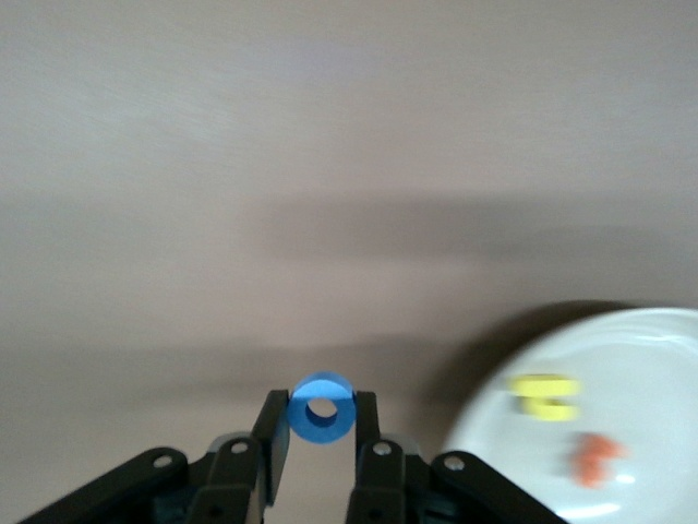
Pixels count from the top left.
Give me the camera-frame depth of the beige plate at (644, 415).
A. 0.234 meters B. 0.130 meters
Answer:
A
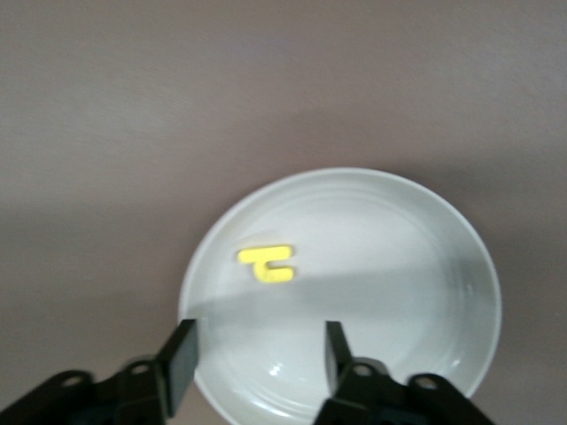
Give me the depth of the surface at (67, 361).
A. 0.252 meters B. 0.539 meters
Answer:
A
